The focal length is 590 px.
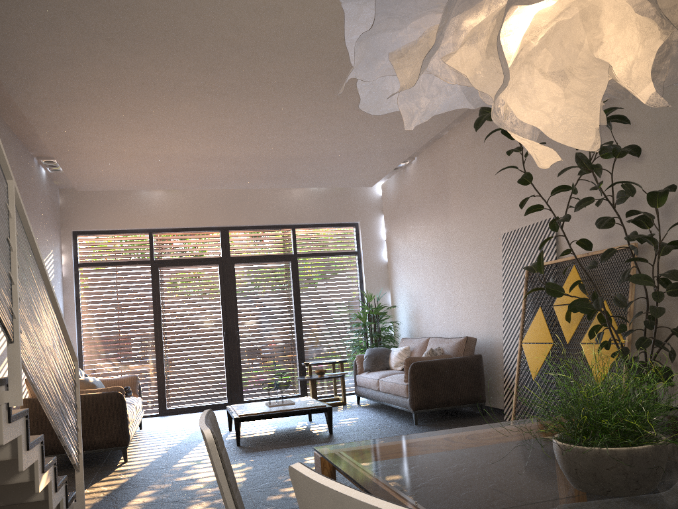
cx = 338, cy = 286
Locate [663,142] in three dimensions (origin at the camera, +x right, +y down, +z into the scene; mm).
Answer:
(2385, -1056, 4306)

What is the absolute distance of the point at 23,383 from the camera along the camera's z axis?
20.4 feet

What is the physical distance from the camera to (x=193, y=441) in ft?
21.5

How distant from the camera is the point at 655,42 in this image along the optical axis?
1271mm

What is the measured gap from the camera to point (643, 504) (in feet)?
3.89

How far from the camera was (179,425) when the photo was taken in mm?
7888

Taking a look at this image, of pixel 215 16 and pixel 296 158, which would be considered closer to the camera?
pixel 215 16

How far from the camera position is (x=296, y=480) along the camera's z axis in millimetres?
873

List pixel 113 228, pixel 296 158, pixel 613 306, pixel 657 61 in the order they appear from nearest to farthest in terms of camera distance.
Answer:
pixel 657 61 < pixel 613 306 < pixel 296 158 < pixel 113 228

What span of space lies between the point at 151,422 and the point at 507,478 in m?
7.72

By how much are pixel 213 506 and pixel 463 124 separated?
532 centimetres

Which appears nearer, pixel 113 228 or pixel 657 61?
pixel 657 61

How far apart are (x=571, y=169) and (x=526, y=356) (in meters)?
1.80

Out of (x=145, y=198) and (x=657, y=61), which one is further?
(x=145, y=198)

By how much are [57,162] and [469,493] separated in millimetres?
7243

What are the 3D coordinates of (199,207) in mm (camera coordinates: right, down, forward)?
(-2221, -1269, 9344)

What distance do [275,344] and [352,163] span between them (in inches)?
128

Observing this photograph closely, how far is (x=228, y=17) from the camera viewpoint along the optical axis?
4248 millimetres

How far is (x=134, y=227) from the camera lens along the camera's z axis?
29.7 ft

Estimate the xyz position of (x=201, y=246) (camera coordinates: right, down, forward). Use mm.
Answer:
(-2218, -654, 9464)

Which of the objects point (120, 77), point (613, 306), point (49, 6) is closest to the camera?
point (49, 6)

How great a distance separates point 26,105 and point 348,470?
5308mm

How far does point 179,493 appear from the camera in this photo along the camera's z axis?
4.34 metres
